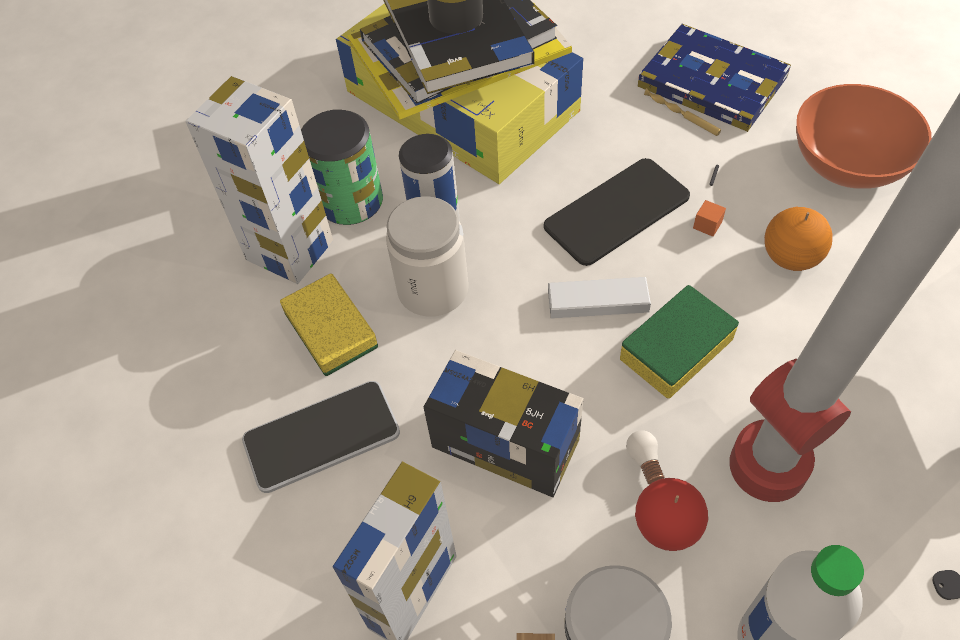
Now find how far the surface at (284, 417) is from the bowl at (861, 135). Around 71.6 centimetres
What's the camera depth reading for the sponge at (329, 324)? Around 90.2 centimetres
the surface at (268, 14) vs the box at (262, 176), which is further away The surface at (268, 14)
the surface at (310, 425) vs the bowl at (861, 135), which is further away The bowl at (861, 135)
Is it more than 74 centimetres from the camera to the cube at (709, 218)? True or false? True
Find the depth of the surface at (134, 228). Around 101.7 centimetres
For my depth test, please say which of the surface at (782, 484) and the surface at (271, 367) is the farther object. The surface at (271, 367)
